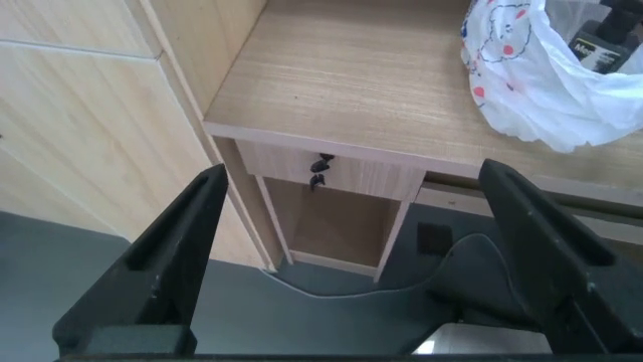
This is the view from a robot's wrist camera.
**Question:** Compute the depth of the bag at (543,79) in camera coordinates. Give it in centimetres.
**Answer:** About 36.0 centimetres.

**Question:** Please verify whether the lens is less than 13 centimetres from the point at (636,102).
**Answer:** No.

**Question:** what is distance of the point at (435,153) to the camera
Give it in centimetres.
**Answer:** About 42.2 centimetres.

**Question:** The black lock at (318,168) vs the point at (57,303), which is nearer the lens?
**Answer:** The black lock at (318,168).

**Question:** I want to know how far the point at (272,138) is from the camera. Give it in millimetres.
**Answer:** About 452 millimetres.

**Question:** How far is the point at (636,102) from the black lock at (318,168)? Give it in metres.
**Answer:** About 0.346 metres.

